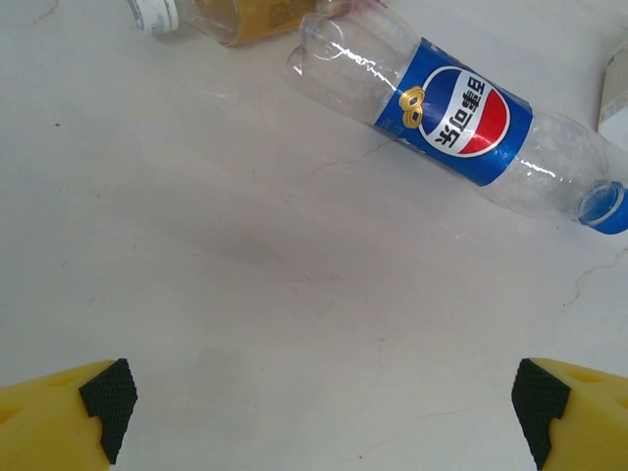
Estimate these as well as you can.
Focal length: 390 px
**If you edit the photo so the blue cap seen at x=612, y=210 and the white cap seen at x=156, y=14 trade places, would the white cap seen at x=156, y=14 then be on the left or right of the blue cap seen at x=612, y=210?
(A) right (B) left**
A

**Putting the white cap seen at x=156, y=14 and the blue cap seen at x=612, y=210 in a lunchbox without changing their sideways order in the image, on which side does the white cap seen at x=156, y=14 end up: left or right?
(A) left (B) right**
A

